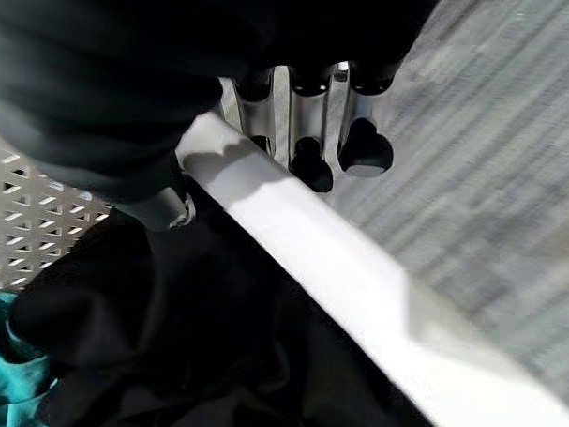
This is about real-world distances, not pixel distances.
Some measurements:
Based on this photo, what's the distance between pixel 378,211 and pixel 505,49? 440mm.
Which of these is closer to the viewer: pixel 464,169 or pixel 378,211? Pixel 464,169.
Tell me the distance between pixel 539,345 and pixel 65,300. 760mm.
